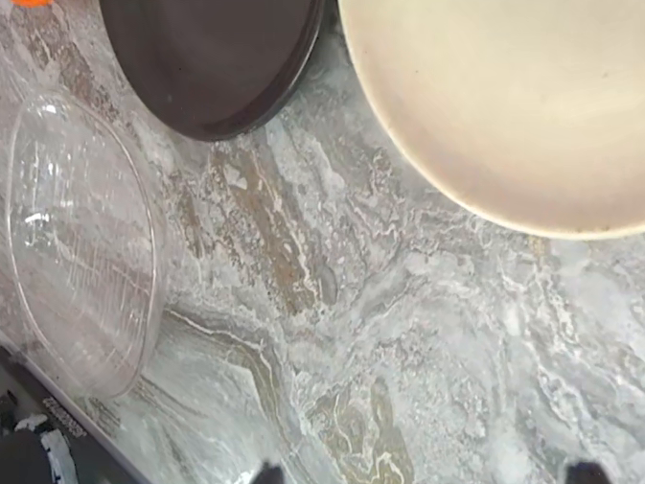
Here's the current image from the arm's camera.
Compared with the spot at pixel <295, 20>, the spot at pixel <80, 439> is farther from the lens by 0.21 metres.
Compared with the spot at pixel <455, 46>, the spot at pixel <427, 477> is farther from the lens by 0.06 metres.
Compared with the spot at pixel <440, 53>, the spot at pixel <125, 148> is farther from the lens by 0.15 metres.
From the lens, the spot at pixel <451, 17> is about 0.20 metres away.
